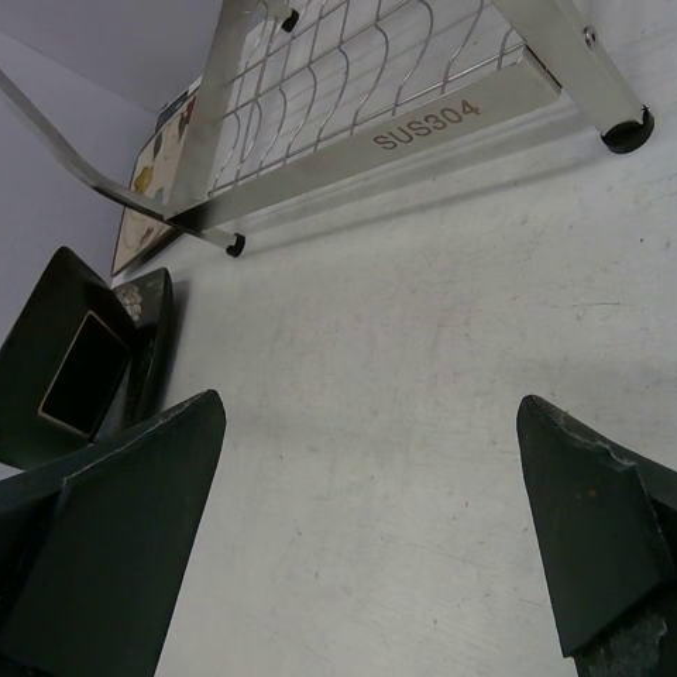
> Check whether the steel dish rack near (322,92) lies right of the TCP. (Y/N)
N
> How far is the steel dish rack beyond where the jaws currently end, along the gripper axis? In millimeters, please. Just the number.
407
